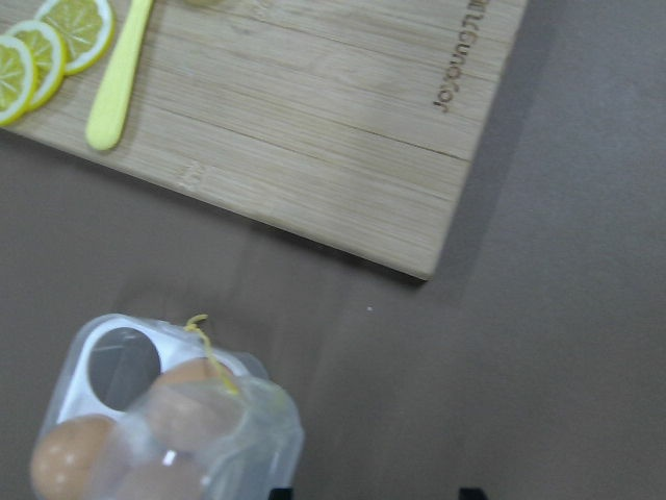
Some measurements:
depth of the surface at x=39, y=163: 31.8 centimeters.
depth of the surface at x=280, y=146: 27.2 centimeters.
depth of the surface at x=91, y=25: 30.2 centimeters.
